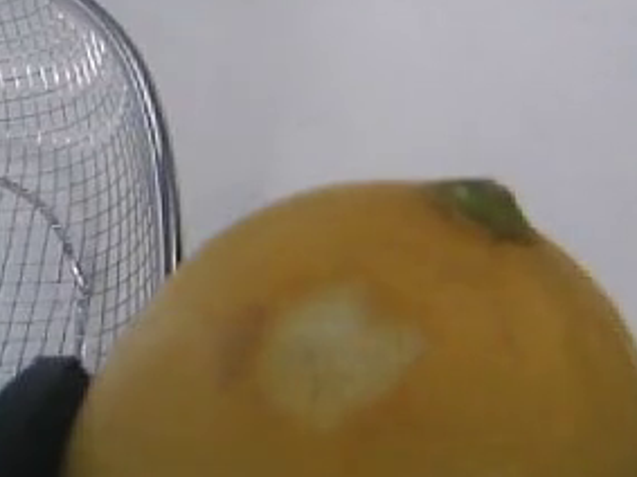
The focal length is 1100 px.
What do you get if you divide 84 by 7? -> Dividing 84 by 7 gives 12.
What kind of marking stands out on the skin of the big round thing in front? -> A pale, irregular blotch
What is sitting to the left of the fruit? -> A wire mesh basket
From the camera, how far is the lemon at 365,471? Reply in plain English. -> From the lens, the lemon at 365,471 is about 86 millimeters away.
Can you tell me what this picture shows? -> A yellow-orange fruit with a green stem end and a pale patch fills the foreground, with a wire mesh basket to its left on a plain pale surface.
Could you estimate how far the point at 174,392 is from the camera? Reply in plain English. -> The depth of the point at 174,392 is 93 millimeters.
